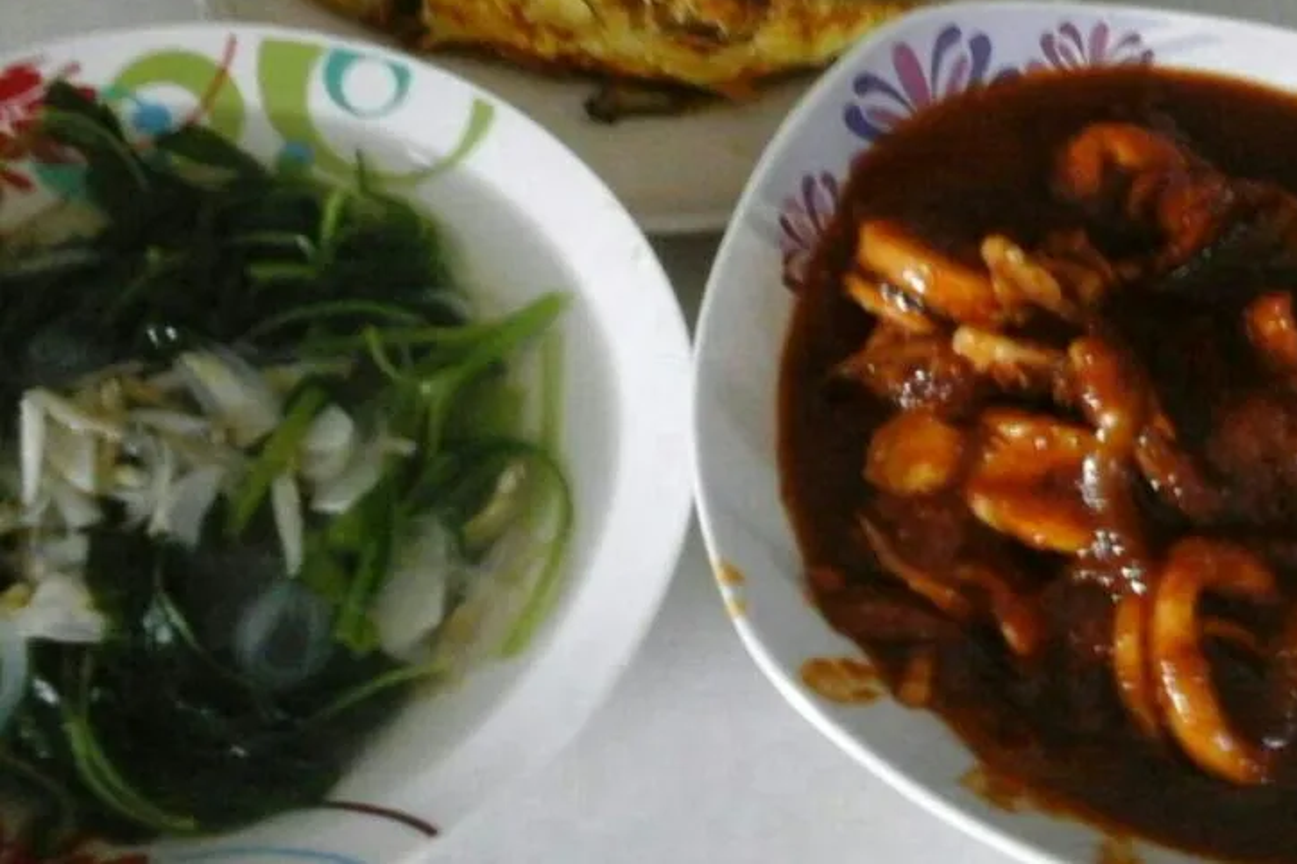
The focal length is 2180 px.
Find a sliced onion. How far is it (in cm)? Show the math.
Pixel: (414, 590)
Endpoints: (393, 656), (436, 520)
Apparent span = √((436 − 393)² + (656 − 520)²) = 143 px
Physical span ≈ 3.0 cm
Distance from the camera = focal length × physical span ÷ apparent span = 2180 × 3.0 ÷ 143 = 45.7 cm
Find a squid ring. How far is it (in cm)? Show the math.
Pixel: (1192, 660)
Endpoints: (1195, 538), (1213, 775)
Apparent span = √((1213 − 1195)² + (775 − 538)²) = 238 px
Physical span ≈ 4.8 cm
Distance from the camera = focal length × physical span ÷ apparent span = 2180 × 4.8 ÷ 238 = 44.0 cm
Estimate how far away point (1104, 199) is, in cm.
50.7
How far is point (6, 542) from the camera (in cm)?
45.3
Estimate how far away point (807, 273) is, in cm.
48.9
